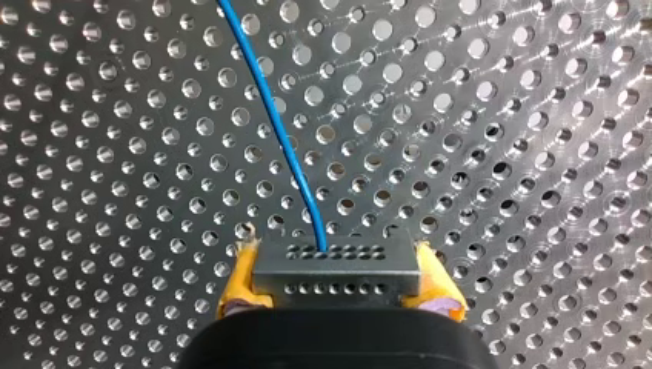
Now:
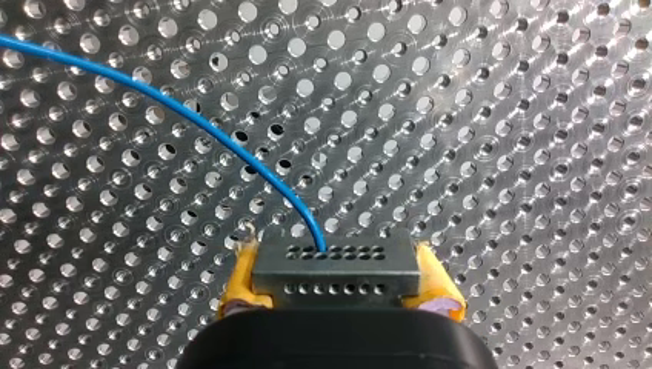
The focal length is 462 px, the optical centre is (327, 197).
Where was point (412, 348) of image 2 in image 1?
on the gripper
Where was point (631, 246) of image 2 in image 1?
out of view
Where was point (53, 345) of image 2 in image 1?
out of view
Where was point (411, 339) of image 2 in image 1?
on the gripper
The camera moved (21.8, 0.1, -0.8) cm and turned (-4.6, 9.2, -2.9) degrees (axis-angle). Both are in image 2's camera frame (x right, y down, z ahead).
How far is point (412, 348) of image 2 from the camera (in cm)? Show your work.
Match in image 1: it moves with the camera, so can't triangulate
Depth by eye ≈ 7.7 cm
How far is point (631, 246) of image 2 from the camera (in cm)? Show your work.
Match in image 1: out of view, so can't triangulate
Depth by eye ≈ 27.9 cm
